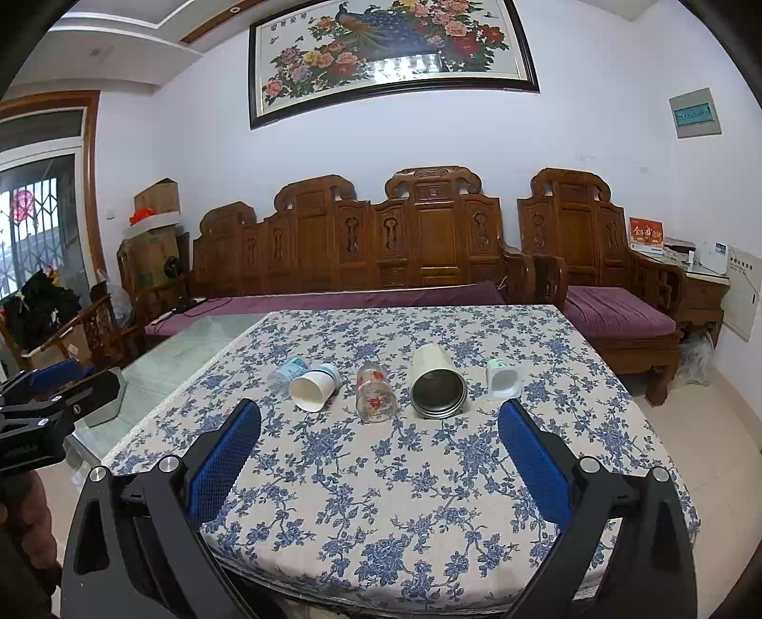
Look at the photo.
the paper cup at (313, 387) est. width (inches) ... 2.4
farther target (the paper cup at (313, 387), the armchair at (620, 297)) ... armchair
